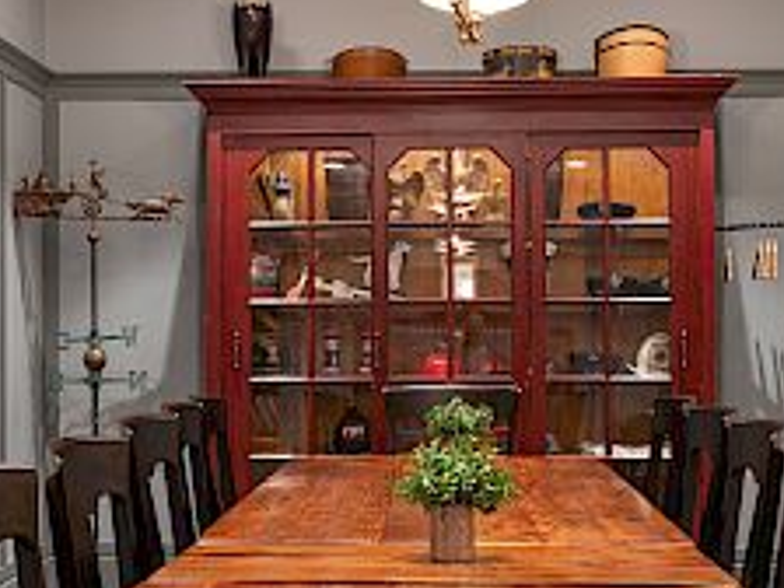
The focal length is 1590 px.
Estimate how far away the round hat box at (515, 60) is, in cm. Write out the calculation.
Endpoints: (481, 60), (557, 60)
Real size ≈ 30.1 cm
Size in pixels = 557 − 481 = 76 px
Depth = focal length × real size / size in pixels = 1590 × 30.1 / 76 = 629.7 cm
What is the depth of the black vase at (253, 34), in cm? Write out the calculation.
Endpoints: (253, 1), (253, 77)
Real size ≈ 30.5 cm
Size in pixels = 77 − 1 = 76 px
Depth = focal length × real size / size in pixels = 1590 × 30.5 / 76 = 638.1 cm
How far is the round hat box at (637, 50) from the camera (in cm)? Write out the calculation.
Endpoints: (593, 50), (671, 50)
Real size ≈ 30.3 cm
Size in pixels = 671 − 593 = 78 px
Depth = focal length × real size / size in pixels = 1590 × 30.3 / 78 = 617.7 cm
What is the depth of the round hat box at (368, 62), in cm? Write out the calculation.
Endpoints: (329, 64), (408, 61)
Real size ≈ 31.0 cm
Size in pixels = √((408 − 329)² + (64 − 61)²) = 79 px
Depth = focal length × real size / size in pixels = 1590 × 31.0 / 79 = 623.9 cm
